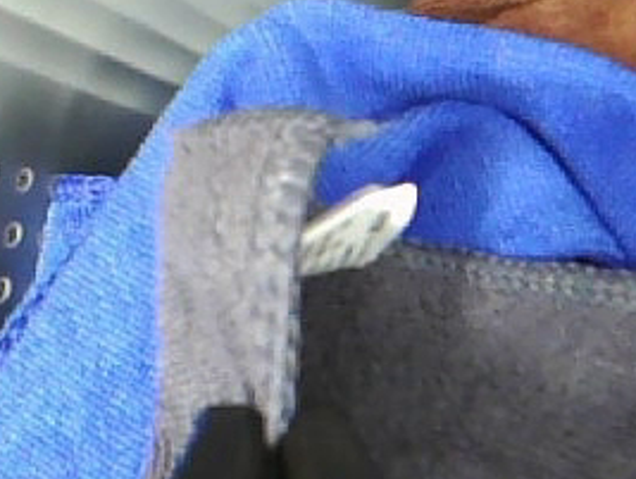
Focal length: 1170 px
**If you measured from the camera, would the point at (148, 320) or the point at (427, 461) be closer?**
point at (427, 461)

**Given the point at (584, 237) and the point at (318, 473), return the one closer to the camera.**
point at (318, 473)

**Judging by depth only, is the point at (296, 75) nearer to the viewer than the point at (153, 86)?**
Yep.

